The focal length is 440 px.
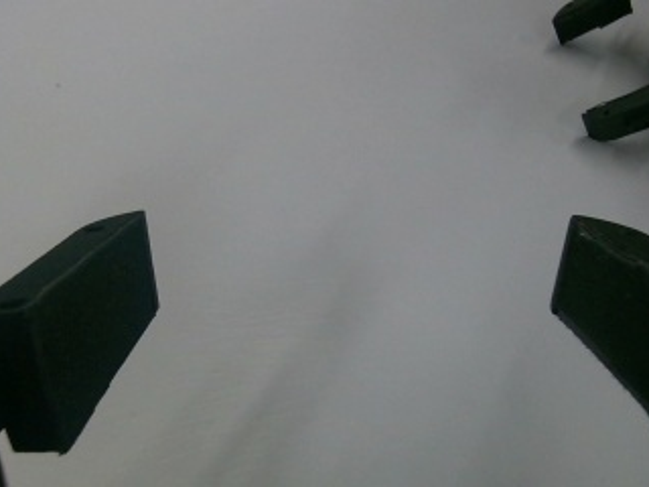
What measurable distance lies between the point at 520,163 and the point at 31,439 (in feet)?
0.797

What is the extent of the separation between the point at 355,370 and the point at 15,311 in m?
0.141

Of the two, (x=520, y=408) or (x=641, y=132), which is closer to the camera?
(x=520, y=408)

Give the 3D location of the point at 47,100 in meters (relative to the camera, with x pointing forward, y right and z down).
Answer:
(0.243, -0.153, -0.079)

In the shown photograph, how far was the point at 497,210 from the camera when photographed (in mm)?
226

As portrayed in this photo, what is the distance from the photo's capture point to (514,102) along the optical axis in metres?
0.264

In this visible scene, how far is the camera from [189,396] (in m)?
0.175

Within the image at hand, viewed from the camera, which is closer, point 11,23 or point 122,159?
point 122,159

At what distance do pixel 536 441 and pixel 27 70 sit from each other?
323mm

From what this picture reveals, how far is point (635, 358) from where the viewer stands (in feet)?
0.242

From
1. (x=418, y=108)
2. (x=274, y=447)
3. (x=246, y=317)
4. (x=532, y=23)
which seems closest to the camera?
(x=274, y=447)

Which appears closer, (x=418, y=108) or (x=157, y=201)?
(x=157, y=201)

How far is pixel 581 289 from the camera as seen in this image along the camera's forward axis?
86mm

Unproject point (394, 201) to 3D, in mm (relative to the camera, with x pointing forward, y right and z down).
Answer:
(224, 36, -21)

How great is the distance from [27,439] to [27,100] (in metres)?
0.237

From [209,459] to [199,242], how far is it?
3.67 inches

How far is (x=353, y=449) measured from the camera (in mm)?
170

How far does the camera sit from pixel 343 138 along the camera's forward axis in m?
0.242

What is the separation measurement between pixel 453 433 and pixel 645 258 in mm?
124

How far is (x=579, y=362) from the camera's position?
0.190 meters

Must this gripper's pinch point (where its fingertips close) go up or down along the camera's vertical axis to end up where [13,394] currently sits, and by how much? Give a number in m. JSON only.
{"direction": "down", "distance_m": 0.021}

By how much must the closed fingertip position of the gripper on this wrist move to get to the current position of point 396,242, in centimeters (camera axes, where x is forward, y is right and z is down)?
(10.1, 2.4, -0.3)

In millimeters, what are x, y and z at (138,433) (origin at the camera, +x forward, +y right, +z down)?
(167, -71, 72)

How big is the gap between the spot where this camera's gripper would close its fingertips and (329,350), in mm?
87

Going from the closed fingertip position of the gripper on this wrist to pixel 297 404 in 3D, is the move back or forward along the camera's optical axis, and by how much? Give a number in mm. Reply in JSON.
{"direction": "forward", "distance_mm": 64}

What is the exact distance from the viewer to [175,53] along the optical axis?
0.267 meters

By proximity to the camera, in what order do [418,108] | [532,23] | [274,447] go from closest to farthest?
[274,447], [418,108], [532,23]
